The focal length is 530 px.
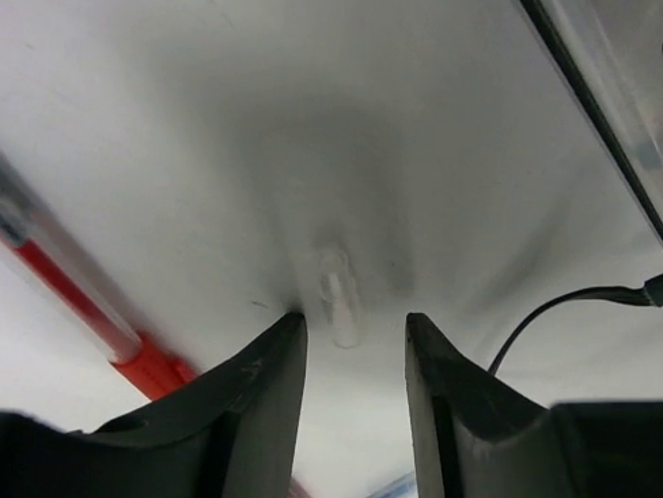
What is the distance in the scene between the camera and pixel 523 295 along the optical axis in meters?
0.15

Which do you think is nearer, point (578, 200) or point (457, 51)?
point (457, 51)

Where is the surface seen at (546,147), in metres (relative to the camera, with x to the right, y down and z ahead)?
(0.045, -0.021, 0.109)

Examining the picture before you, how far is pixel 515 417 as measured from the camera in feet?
0.24

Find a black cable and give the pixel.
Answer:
[613,294]

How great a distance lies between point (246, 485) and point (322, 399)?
0.329 feet

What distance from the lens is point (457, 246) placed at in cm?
13.0

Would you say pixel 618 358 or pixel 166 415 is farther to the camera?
pixel 618 358

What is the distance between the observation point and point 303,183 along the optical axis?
0.11 meters

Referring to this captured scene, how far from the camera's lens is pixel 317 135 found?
0.328ft

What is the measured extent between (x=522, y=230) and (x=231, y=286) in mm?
72

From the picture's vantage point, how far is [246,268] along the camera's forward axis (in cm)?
12.6

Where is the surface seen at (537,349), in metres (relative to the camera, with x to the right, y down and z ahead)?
(0.071, 0.034, 0.177)

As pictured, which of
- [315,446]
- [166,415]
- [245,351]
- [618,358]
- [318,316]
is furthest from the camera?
[315,446]

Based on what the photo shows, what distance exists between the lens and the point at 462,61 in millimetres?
91

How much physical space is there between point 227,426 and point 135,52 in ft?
0.19

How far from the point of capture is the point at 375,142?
10.2 centimetres

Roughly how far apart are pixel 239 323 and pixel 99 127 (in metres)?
0.07
